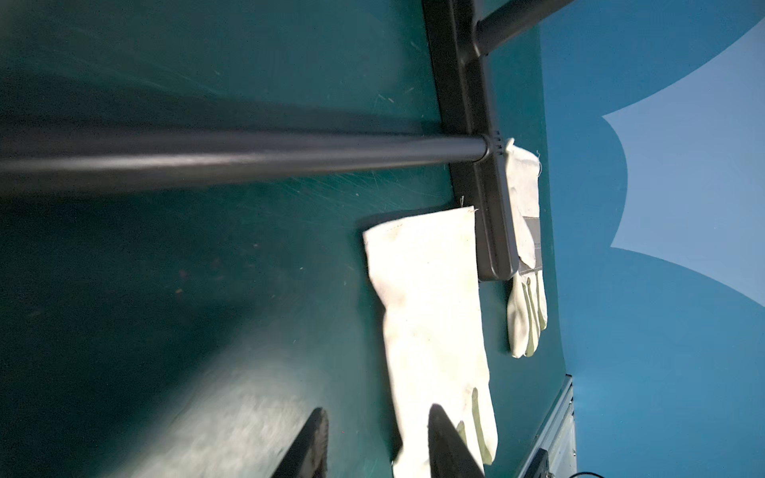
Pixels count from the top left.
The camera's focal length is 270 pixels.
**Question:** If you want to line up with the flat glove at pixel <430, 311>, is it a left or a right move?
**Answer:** I'm going with right.

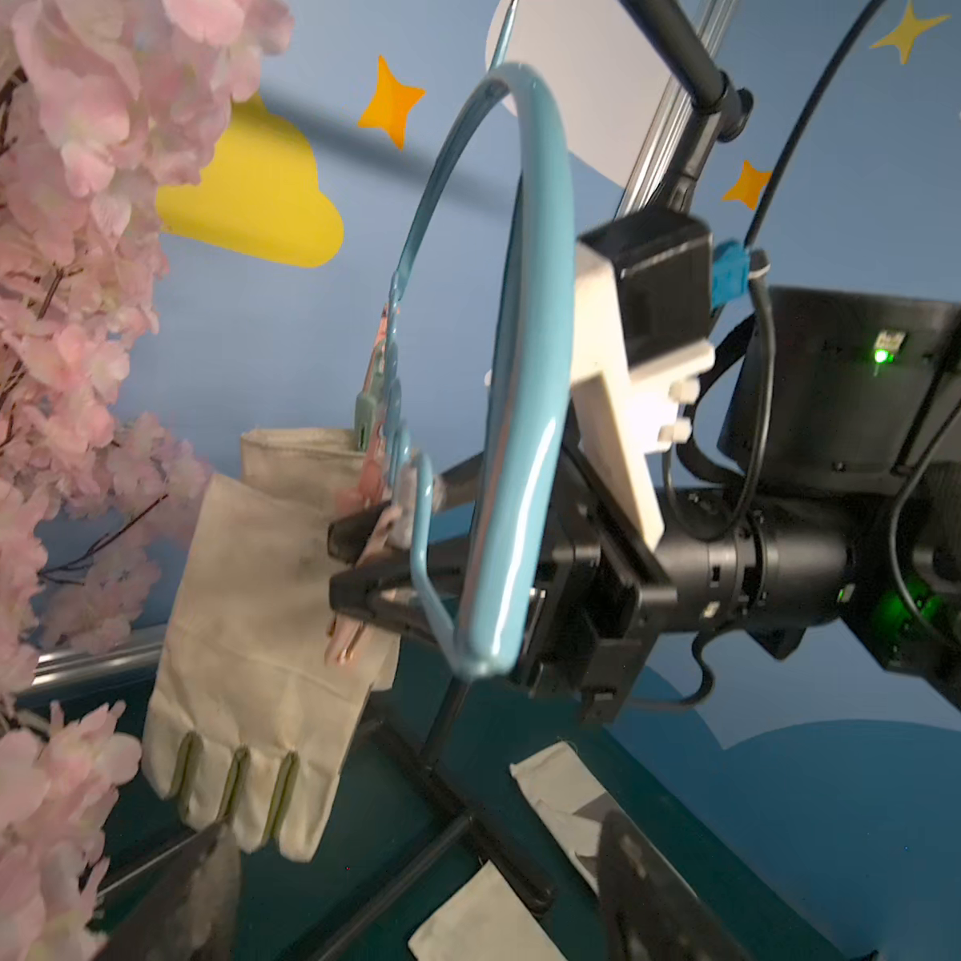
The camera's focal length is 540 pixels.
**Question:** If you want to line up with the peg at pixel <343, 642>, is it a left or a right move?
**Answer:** I'm going with left.

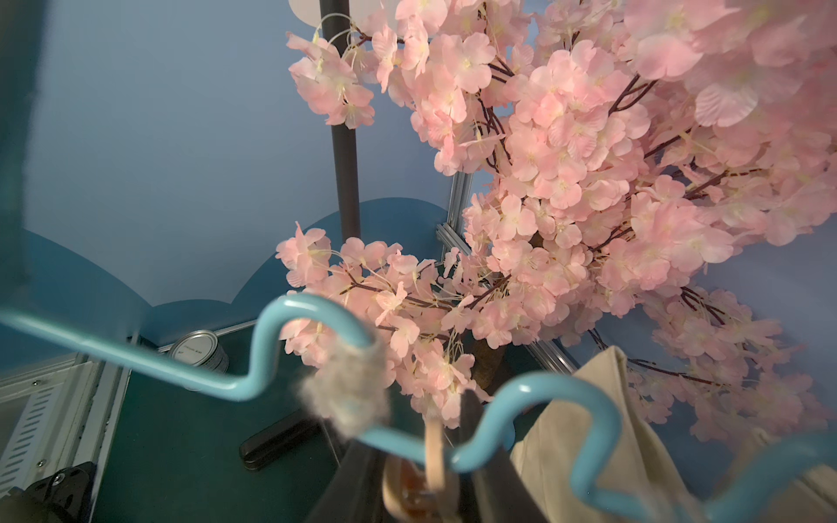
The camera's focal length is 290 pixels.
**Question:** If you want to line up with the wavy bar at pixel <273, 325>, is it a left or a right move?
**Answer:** I'm going with left.

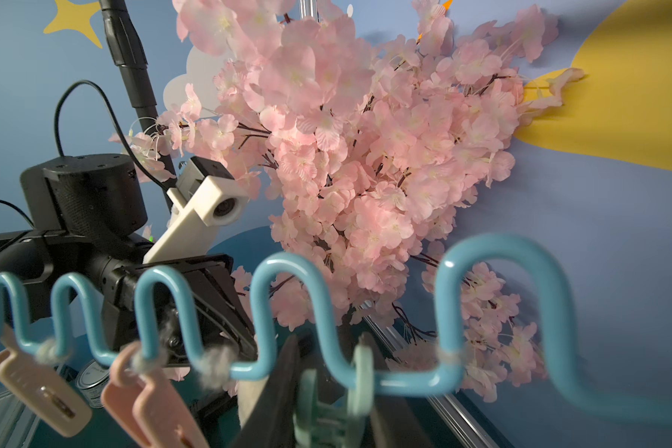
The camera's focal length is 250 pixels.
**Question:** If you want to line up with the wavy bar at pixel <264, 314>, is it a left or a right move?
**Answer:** I'm going with left.

